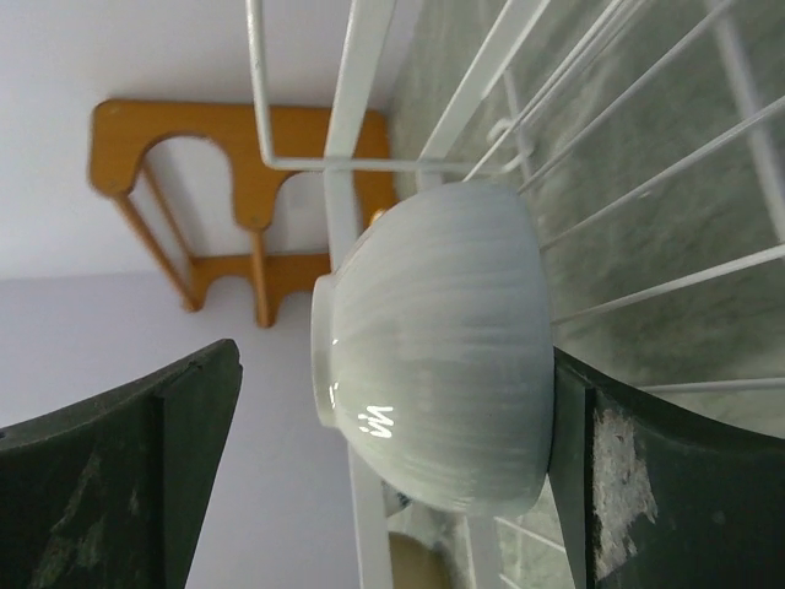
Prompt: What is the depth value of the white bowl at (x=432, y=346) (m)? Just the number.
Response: 0.124

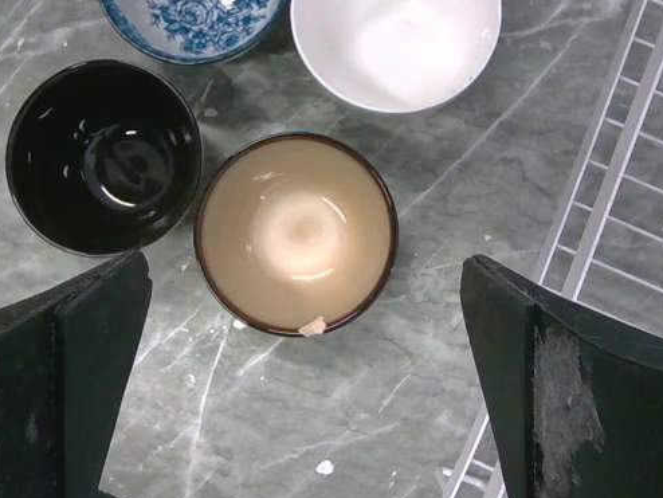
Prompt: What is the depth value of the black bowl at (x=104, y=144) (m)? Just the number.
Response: 0.343

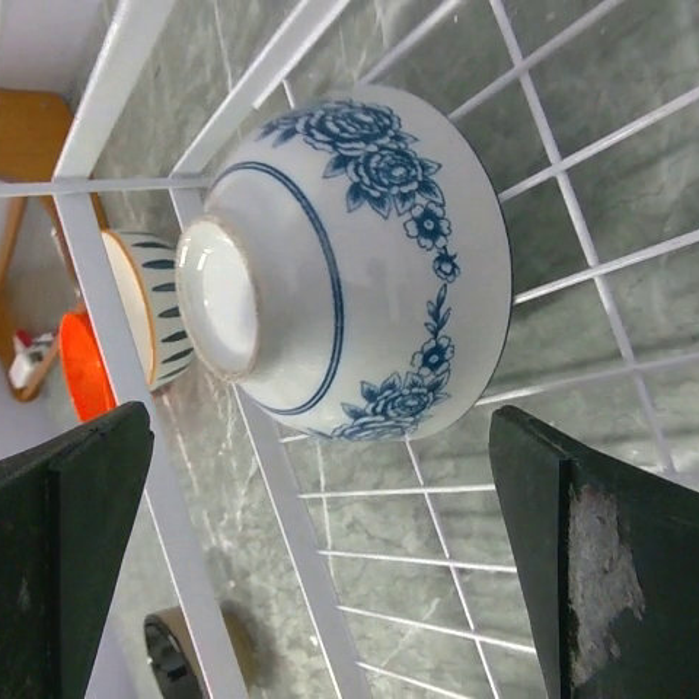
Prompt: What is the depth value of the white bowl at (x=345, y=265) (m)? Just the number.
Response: 0.142

